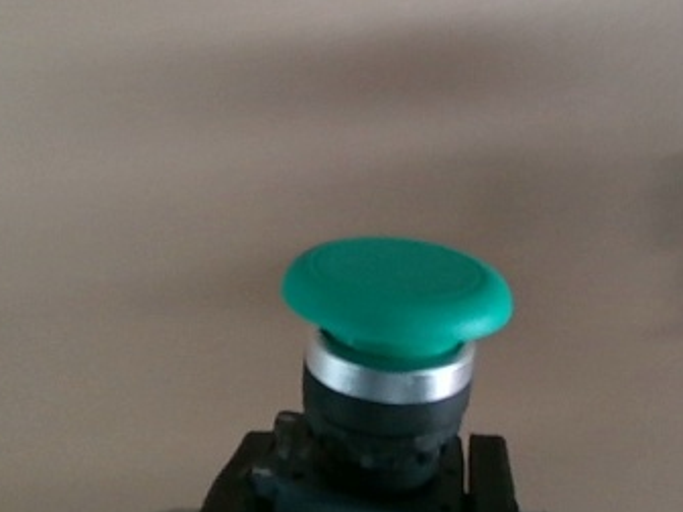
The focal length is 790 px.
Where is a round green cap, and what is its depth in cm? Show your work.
Pixel: (399, 299)
Opposite edges: (283, 281), (505, 322)
Size in pixels = √((505 - 283)² + (322 - 281)²) = 226 px
True size ≈ 4.0 cm
Distance = focal length · true size / size in pixels = 790 · 4.0 / 226 = 14.0 cm
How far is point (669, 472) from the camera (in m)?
0.348
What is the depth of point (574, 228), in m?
0.322
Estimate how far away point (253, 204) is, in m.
0.322
